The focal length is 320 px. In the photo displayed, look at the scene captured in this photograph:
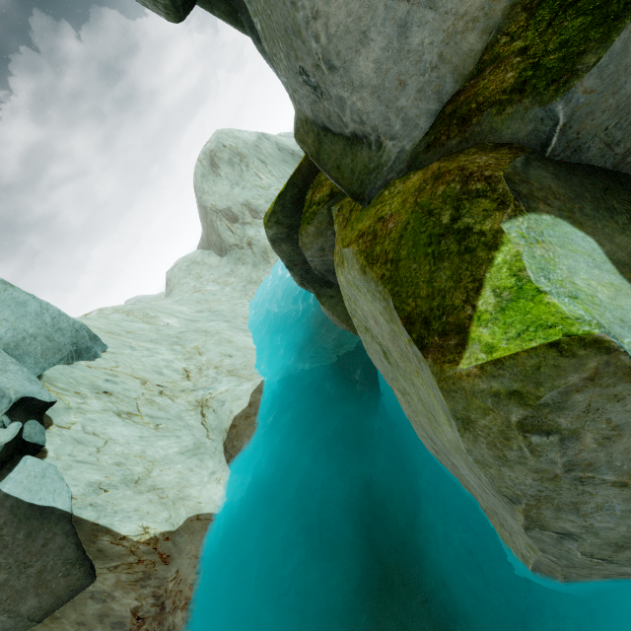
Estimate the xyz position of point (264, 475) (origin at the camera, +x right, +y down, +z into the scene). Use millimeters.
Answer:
(-2295, 7240, 14258)

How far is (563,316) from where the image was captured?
2410mm

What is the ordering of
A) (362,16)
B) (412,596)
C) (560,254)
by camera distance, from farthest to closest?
(412,596) → (362,16) → (560,254)

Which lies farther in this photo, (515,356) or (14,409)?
(14,409)

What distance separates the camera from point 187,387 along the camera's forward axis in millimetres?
18203

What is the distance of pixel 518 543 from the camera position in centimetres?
521

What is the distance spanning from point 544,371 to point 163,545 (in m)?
15.9

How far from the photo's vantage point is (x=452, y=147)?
378 cm

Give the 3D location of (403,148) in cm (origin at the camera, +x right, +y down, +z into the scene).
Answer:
(118, -224, 422)

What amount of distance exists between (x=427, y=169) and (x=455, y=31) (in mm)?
1468

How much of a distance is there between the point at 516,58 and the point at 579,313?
2.72 m

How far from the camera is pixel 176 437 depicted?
16.0 m

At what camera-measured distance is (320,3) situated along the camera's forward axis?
11.4 feet

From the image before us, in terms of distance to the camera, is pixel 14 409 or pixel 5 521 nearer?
pixel 5 521

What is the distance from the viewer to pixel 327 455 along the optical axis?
14500mm

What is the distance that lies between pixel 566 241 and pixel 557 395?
1.38 m

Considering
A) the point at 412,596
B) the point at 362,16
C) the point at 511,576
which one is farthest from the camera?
the point at 412,596

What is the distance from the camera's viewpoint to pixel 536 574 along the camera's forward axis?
5465mm

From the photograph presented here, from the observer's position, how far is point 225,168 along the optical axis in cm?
3806

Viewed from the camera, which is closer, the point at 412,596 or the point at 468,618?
the point at 468,618

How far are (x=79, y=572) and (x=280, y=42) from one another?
16394 mm

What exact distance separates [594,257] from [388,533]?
41.2 ft

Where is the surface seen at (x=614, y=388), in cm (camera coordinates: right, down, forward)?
(228, 56, 241)
